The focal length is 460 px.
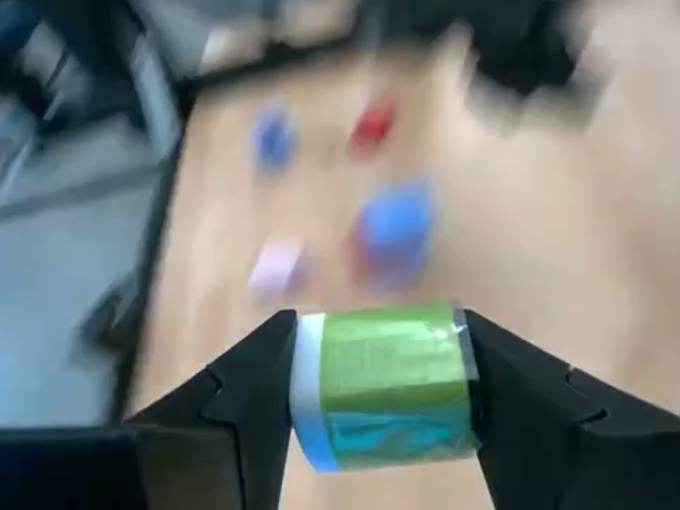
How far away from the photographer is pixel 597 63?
542 mm

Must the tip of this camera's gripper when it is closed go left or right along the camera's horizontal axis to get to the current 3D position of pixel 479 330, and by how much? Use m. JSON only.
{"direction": "right", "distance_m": 0.018}

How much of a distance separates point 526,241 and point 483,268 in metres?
0.049

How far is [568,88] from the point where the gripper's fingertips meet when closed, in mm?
163

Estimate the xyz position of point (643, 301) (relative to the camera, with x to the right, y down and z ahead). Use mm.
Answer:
(249, 38, 375)

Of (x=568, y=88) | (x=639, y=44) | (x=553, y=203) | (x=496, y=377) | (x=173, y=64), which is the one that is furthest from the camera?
(x=173, y=64)

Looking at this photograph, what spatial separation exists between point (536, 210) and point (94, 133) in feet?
2.330

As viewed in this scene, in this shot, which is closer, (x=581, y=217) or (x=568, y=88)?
(x=568, y=88)

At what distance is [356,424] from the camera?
0.086 metres

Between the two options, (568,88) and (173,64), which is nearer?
(568,88)

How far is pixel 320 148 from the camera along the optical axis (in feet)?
1.922

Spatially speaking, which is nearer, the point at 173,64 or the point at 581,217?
the point at 581,217

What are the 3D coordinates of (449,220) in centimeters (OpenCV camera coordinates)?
(11.2, -3.6, 47.1)

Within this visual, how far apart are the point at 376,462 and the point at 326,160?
506 mm

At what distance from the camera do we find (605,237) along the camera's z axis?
0.416m

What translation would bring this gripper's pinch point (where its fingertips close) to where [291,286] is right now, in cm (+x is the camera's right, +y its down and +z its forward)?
(-6.0, 1.4, 36.5)

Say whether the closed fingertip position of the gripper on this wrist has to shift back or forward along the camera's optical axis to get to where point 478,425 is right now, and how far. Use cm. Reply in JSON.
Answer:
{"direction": "back", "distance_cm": 2.2}

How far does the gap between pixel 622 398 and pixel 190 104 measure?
30.06 inches

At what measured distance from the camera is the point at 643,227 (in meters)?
0.411

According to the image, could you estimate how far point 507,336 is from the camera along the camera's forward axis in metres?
0.090

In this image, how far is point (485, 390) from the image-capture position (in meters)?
0.085

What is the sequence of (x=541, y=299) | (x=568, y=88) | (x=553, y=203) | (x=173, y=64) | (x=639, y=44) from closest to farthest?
(x=568, y=88), (x=541, y=299), (x=553, y=203), (x=639, y=44), (x=173, y=64)

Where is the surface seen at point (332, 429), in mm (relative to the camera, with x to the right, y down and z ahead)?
(-1, 33, 87)

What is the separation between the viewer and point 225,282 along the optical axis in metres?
0.504

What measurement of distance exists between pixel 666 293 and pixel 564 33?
0.265 m

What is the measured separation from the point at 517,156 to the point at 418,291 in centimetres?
19.1

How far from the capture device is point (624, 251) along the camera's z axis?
0.404 meters
